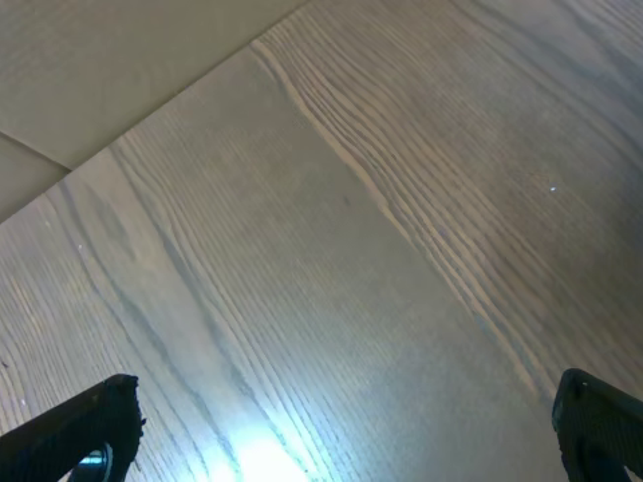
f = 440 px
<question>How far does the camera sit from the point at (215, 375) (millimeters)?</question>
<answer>392</answer>
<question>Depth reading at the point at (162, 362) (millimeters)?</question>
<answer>405</answer>
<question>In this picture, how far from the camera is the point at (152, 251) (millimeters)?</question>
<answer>438</answer>
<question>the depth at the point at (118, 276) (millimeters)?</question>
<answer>438</answer>
